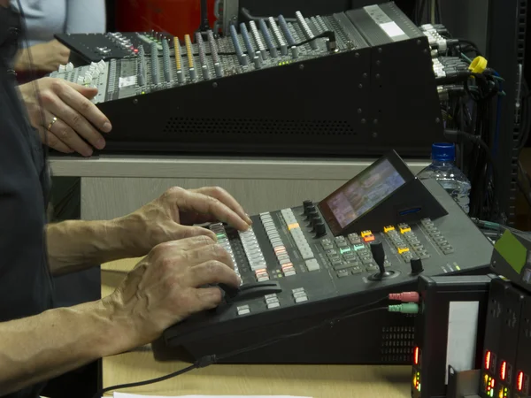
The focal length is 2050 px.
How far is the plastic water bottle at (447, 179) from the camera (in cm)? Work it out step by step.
Edges: (417, 173), (468, 212)
Real size ≈ 7.8 cm
Size in the image = √((468 - 417)² + (212 - 173)²) = 64 px
Distance = focal length · real size / size in the image = 2050 · 7.8 / 64 = 249.8 cm
